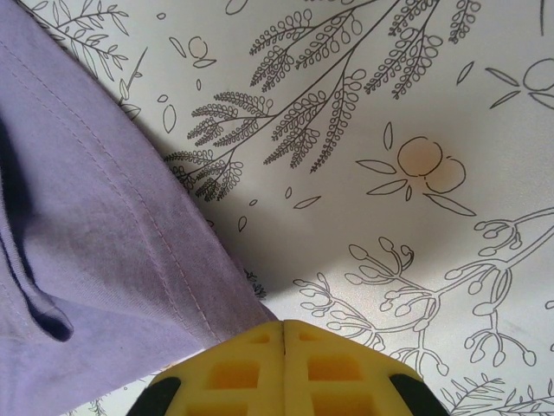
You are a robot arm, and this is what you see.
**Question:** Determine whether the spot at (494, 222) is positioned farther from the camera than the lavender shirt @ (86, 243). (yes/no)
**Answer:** No

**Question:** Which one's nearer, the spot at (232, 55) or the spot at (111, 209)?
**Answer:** The spot at (232, 55)

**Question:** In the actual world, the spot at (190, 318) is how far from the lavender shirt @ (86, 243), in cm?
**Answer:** Around 4.7 centimeters

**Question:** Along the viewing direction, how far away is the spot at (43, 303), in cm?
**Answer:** Around 13.5 centimeters

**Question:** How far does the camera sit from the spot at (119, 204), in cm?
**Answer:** Around 11.7 centimeters

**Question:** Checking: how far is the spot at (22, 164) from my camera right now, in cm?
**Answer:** Around 12.5 centimeters

